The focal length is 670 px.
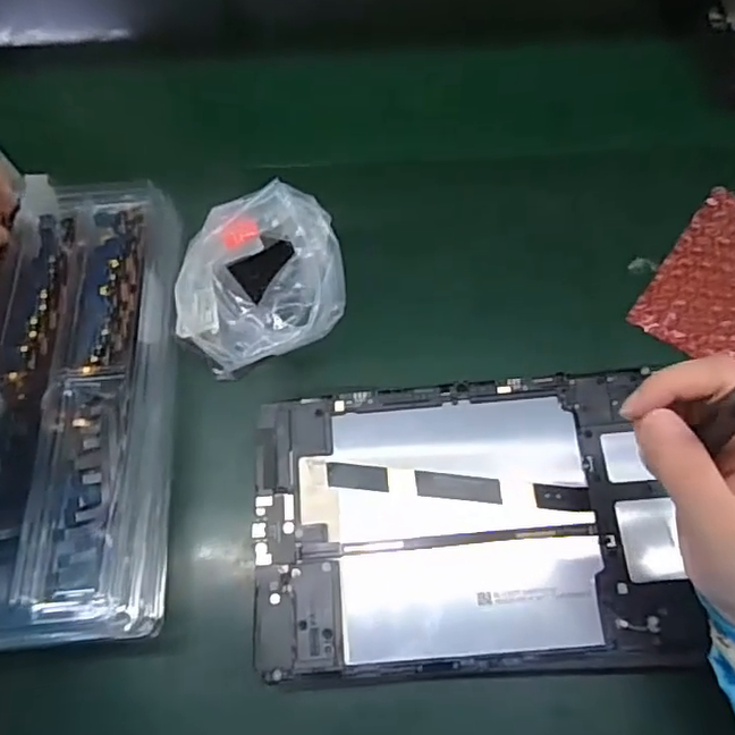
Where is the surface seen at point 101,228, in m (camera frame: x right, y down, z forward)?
(-0.172, -0.090, 0.434)

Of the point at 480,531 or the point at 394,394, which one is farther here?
the point at 394,394

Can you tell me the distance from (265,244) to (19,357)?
0.17 metres

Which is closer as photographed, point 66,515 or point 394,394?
point 66,515

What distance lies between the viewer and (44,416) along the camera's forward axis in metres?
0.36

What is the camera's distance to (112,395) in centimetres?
37.2

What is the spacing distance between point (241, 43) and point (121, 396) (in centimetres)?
90.7

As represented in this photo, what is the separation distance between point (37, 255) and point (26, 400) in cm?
10.1

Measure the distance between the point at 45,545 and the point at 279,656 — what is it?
13.1 cm

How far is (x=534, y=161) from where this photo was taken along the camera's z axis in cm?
50.1

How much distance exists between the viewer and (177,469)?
414 mm

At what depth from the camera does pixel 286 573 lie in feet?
1.16

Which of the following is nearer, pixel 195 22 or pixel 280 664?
pixel 280 664

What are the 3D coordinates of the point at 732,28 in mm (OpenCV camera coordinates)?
(266, -247, 488)

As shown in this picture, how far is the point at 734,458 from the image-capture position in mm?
253

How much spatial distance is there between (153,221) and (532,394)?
0.862 feet

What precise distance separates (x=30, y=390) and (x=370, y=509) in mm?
207

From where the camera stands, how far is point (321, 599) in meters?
0.35

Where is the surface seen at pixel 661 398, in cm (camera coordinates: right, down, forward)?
(11.1, 1.2, 25.2)

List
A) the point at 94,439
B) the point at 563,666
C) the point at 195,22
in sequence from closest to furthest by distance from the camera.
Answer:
1. the point at 563,666
2. the point at 94,439
3. the point at 195,22

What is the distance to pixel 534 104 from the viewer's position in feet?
1.66

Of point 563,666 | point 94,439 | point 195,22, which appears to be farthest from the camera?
point 195,22

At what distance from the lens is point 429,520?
0.36 meters
